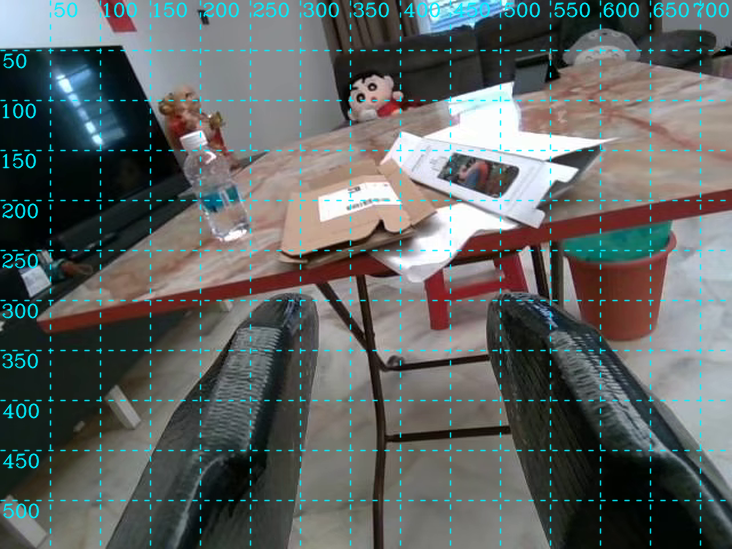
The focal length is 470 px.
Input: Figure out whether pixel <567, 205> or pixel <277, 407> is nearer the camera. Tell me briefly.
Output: Pixel <277, 407> is closer.
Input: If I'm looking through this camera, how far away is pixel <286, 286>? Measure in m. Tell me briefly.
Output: It's 0.452 meters away.
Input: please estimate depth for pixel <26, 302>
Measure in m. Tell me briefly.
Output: 1.134 meters from the camera.
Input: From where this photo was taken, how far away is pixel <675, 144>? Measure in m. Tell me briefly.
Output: Depth: 0.449 meters.
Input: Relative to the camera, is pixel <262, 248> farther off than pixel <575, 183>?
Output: Yes
